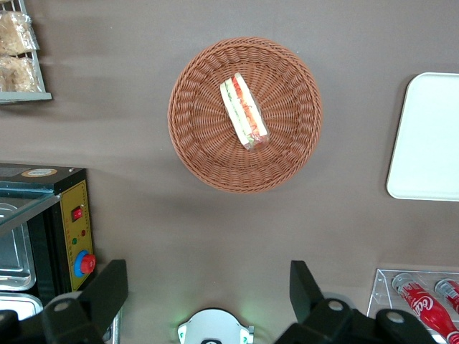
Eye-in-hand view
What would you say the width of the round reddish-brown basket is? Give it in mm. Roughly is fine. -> 290 mm
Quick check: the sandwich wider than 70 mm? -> No
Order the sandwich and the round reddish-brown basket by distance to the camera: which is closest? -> The sandwich
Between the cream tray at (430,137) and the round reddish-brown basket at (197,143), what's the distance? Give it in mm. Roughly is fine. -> 492 mm
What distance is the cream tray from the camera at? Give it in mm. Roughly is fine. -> 583 mm
